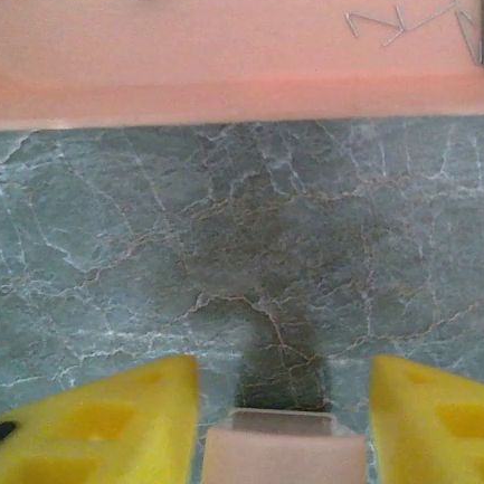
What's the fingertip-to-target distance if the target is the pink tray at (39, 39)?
9.3 centimetres.
